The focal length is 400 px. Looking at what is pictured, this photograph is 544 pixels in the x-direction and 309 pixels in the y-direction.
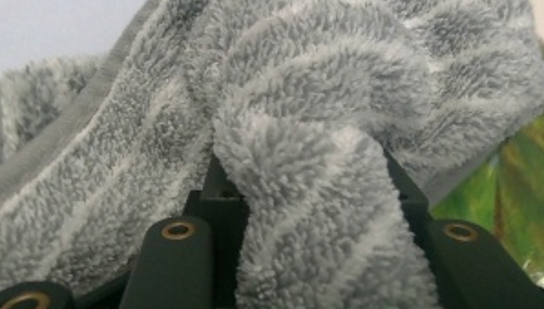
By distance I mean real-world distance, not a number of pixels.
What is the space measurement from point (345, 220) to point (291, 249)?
1.1 centimetres

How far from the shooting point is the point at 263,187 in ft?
0.251

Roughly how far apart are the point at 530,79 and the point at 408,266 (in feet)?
0.225

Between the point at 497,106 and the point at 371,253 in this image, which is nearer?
the point at 371,253

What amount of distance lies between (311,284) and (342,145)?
27mm

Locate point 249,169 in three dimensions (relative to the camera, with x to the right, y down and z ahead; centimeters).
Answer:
(-0.5, 0.3, 7.9)

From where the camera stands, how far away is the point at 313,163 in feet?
0.247

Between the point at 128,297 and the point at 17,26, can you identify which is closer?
the point at 128,297

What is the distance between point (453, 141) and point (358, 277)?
2.24 inches

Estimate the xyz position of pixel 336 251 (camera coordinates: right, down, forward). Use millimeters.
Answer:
(11, 17, 67)

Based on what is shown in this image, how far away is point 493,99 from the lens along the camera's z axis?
102 millimetres

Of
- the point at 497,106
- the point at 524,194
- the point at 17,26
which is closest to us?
the point at 497,106

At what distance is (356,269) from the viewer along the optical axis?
0.212 feet

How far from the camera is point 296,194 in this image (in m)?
0.073

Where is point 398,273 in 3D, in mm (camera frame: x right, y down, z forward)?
(21, 20, 65)

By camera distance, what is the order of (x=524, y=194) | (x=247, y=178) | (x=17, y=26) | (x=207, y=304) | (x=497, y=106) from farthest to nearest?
(x=17, y=26), (x=524, y=194), (x=497, y=106), (x=247, y=178), (x=207, y=304)

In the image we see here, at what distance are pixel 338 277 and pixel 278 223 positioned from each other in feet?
0.048

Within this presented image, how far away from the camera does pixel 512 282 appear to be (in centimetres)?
6.1

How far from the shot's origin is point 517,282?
61 mm

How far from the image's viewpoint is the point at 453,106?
10.3cm

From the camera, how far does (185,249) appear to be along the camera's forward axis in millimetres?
70

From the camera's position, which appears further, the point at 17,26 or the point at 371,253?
the point at 17,26

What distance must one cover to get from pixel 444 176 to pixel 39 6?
172 mm
